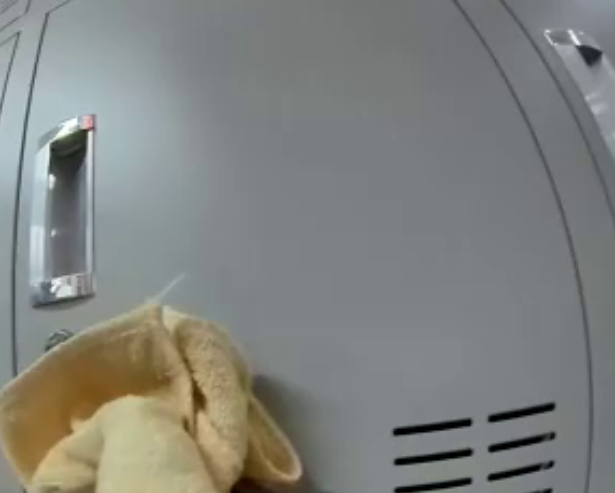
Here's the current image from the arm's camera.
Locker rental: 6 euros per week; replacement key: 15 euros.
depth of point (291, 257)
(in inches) 5
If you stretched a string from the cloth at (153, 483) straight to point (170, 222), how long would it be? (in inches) 4
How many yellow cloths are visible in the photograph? There is one yellow cloth visible.
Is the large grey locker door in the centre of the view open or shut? It is shut.
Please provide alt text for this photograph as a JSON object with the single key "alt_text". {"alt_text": "A yellow cloth held in front of a grey metal surface with recessed silver fittings and dark slots."}
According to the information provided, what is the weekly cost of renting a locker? 6 euros per week
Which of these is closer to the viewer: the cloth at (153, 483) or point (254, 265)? cloth at (153, 483)
